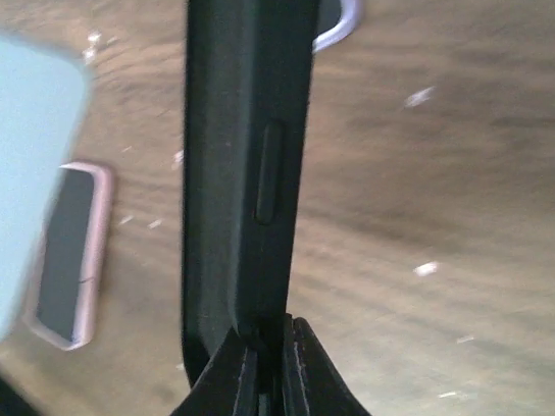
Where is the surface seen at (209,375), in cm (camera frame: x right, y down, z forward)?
(-1.1, 2.8, 6.6)

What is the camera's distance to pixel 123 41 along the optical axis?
330 millimetres

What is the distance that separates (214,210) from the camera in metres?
0.112

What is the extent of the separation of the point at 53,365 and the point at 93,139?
207 mm

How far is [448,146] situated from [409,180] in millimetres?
24

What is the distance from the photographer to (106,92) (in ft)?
1.107

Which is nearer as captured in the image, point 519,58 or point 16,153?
point 16,153

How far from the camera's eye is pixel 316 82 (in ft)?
0.766

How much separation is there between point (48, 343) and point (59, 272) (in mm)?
77

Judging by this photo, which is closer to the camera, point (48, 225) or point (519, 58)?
point (519, 58)

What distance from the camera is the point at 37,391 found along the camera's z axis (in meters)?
0.364

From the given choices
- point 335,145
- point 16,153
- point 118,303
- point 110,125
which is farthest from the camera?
point 110,125

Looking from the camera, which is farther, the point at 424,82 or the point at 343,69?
the point at 343,69

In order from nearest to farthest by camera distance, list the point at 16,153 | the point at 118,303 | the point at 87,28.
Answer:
1. the point at 16,153
2. the point at 118,303
3. the point at 87,28

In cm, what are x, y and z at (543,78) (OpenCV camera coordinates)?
(11.7, -5.7, 17.7)

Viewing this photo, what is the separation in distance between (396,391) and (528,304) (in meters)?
0.074

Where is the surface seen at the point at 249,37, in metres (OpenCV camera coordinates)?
(-0.004, -0.026, 0.060)

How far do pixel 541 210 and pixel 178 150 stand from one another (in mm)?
223

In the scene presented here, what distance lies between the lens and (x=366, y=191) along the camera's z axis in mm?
214

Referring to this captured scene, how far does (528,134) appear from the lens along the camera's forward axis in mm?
178

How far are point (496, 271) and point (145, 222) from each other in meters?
0.233

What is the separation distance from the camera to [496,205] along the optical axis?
18.3 centimetres

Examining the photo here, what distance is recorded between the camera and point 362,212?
0.215m
